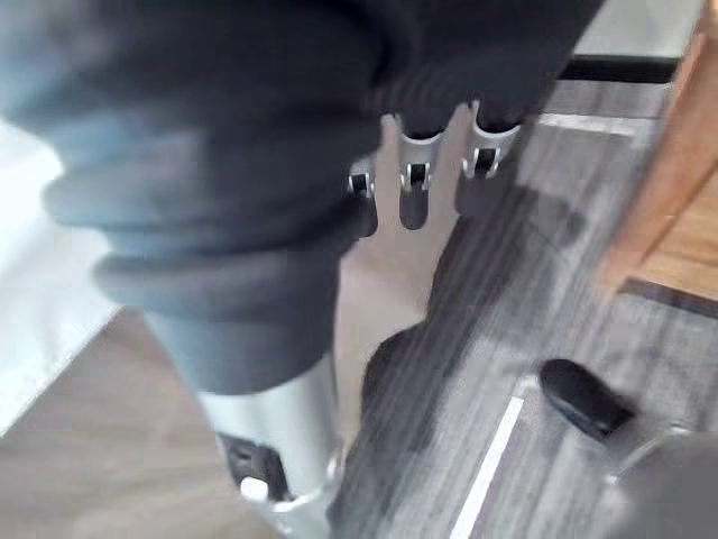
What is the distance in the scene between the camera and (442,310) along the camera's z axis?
705 mm

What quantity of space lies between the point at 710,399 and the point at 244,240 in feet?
2.264

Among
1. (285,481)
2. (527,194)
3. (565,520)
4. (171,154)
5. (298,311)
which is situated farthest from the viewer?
(527,194)

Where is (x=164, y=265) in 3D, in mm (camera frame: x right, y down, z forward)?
(-39, -5, 79)

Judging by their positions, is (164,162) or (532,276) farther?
(532,276)

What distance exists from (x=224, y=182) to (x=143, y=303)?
3.8 centimetres

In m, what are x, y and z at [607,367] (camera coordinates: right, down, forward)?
(0.422, 0.129, 0.566)

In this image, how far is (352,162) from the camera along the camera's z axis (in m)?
0.076

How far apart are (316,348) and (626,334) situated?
2.151 feet

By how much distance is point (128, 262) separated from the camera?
81 millimetres

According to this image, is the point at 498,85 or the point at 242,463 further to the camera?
the point at 242,463

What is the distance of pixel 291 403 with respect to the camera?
0.119 m

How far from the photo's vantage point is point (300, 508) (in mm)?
146

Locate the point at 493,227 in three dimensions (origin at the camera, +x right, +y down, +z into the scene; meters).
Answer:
(0.302, -0.119, 0.711)

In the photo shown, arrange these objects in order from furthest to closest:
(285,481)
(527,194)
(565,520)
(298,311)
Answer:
(527,194)
(565,520)
(285,481)
(298,311)

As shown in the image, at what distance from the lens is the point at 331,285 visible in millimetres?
103

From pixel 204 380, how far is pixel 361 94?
94mm

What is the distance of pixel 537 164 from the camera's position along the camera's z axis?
71.0 centimetres

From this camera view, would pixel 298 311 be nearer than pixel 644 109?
Yes

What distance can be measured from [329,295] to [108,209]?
5.8 centimetres

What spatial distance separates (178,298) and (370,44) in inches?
2.52

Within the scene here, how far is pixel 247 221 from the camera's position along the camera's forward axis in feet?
0.234

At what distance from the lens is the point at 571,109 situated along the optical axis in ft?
2.352
